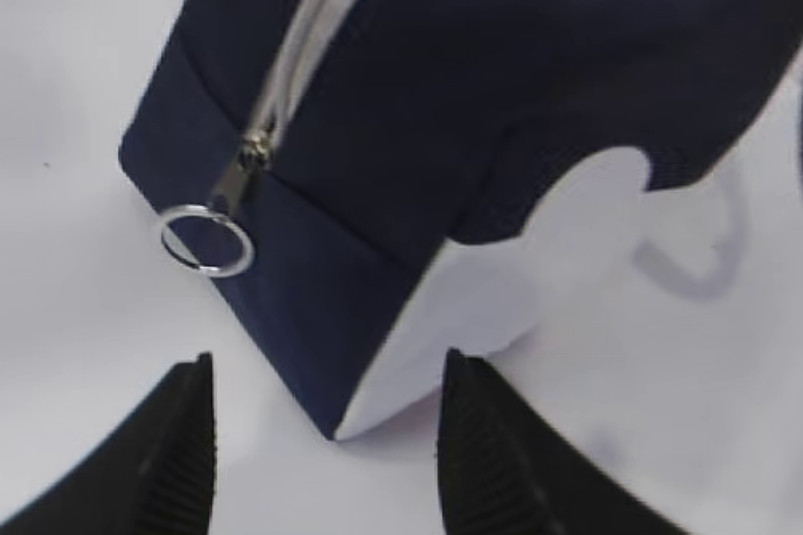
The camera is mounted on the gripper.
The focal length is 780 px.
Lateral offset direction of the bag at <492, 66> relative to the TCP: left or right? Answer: right
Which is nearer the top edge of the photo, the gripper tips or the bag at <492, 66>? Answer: the bag at <492, 66>
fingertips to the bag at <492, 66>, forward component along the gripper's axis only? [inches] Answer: 2.0 inches
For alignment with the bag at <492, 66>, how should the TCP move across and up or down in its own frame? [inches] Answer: right by 1.3 inches, up by 1.7 inches
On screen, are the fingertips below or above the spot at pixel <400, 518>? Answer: above
